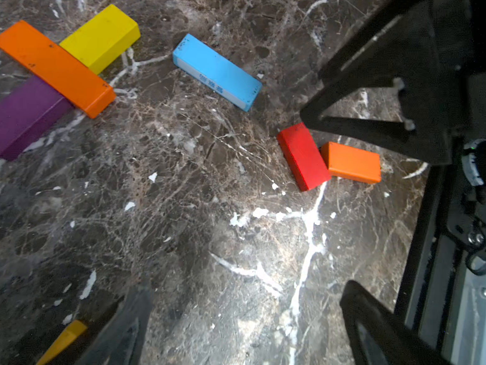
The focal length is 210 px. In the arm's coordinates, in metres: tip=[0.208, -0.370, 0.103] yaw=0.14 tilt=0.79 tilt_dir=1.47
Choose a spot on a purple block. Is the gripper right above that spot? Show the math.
Purple block: pixel (16, 118)
Going straight down, the gripper lands at: (218, 265)
Offset right in the image: about -0.155 m
Offset up in the image: about 0.101 m
Image right, in the arm's axes = (cos(yaw), sin(yaw)) = (cos(0.14), sin(0.14)) = (0.990, 0.140)
Image up, in the arm's axes = (-sin(yaw), cos(yaw)) = (-0.140, 0.990)
Move = offset right * image right + offset up * image up = -0.155 * (0.990, 0.140) + 0.101 * (-0.140, 0.990) = (-0.168, 0.078) m
Target = tip + move = (0.208, -0.370) + (-0.168, 0.078) = (0.040, -0.292) m
Distance to move = sqrt((-0.168)^2 + 0.078^2) = 0.185 m
Lined up (within 0.02 m)? 0.185 >= 0.02, so no
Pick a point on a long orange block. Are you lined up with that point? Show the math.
Long orange block: pixel (53, 68)
Going straight down, the gripper lands at: (218, 265)
Offset right in the image: about -0.140 m
Offset up in the image: about 0.145 m
Image right, in the arm's axes = (cos(yaw), sin(yaw)) = (cos(0.14), sin(0.14)) = (0.990, 0.140)
Image up, in the arm's axes = (-sin(yaw), cos(yaw)) = (-0.140, 0.990)
Move = offset right * image right + offset up * image up = -0.140 * (0.990, 0.140) + 0.145 * (-0.140, 0.990) = (-0.159, 0.124) m
Target = tip + move = (0.208, -0.370) + (-0.159, 0.124) = (0.049, -0.246) m
Distance to move = sqrt((-0.159)^2 + 0.124^2) = 0.202 m
Lined up (within 0.02 m)? 0.202 >= 0.02, so no
